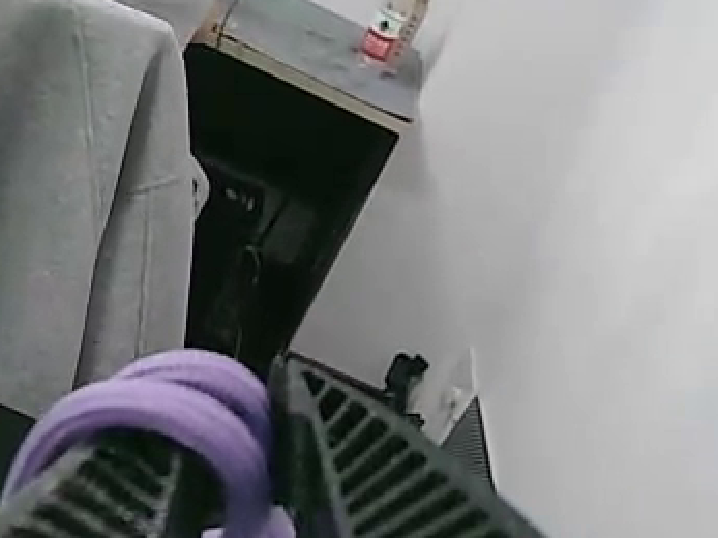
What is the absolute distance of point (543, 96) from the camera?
6.023 ft

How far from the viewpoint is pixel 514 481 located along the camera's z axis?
4.727ft

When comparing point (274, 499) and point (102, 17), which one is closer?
point (274, 499)

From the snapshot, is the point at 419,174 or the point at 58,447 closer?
the point at 58,447

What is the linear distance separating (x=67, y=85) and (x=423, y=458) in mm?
606

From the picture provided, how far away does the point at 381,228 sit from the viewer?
2038 mm

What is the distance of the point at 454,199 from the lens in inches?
78.97

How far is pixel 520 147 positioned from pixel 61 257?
4.355 feet

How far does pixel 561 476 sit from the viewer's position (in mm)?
1310

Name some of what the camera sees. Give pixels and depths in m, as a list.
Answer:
- strap (158, 423): 0.111 m

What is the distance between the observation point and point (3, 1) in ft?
2.012

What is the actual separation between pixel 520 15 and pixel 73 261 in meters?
1.356

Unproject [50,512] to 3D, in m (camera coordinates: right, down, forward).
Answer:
(-0.032, 0.025, 0.098)

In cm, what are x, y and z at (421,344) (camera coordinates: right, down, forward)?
(13.8, 16.7, 208.0)

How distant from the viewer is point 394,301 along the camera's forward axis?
6.811 feet

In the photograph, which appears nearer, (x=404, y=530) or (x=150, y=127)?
(x=404, y=530)

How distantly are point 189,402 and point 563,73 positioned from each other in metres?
1.783

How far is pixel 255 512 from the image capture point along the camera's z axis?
11.7 cm
